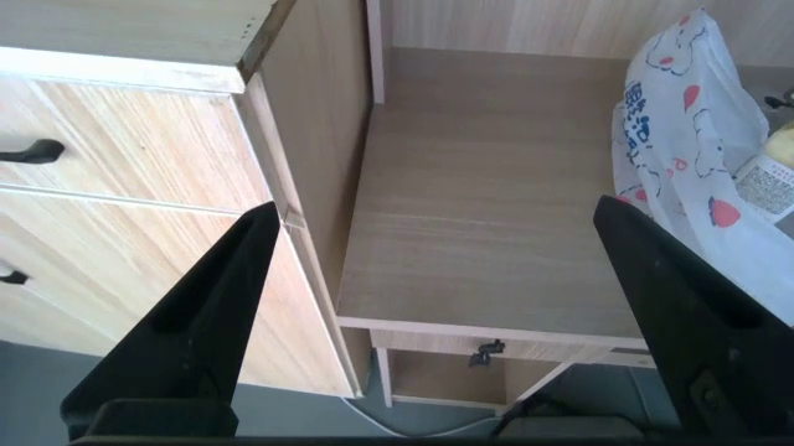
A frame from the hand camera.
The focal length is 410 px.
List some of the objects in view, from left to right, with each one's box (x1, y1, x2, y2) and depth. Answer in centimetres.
- wooden drawer cabinet: [0, 0, 371, 396], 27.7 cm
- white plastic bag: [612, 9, 794, 325], 41.4 cm

